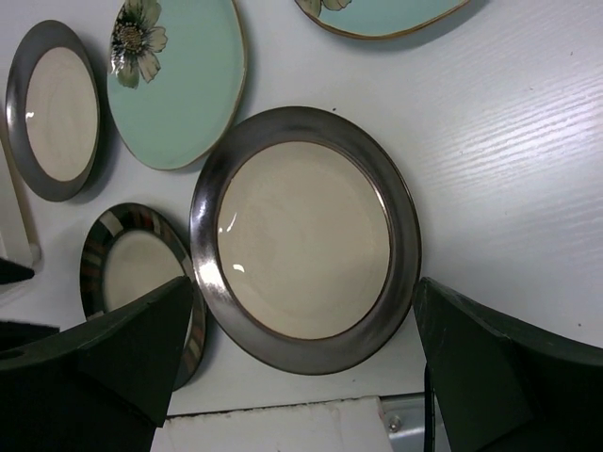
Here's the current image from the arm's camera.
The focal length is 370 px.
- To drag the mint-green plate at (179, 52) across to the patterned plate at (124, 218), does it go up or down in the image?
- Down.
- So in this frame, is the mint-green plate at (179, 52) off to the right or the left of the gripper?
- Left.
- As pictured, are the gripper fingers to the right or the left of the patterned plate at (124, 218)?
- Right.
